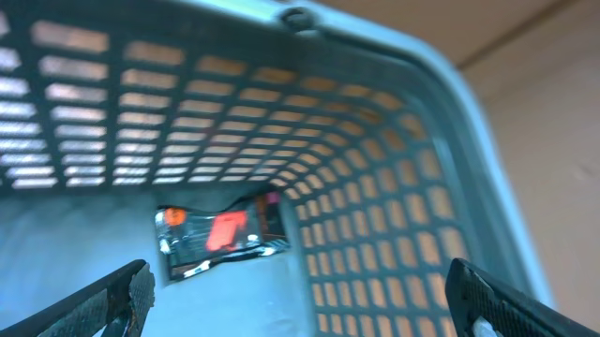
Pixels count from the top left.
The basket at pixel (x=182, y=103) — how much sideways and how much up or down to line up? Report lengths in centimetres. 7.9 cm to the left; 2.2 cm up
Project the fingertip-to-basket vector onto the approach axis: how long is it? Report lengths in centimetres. 13.2 cm
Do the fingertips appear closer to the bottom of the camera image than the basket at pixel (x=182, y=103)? yes
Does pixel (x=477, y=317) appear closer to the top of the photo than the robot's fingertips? no
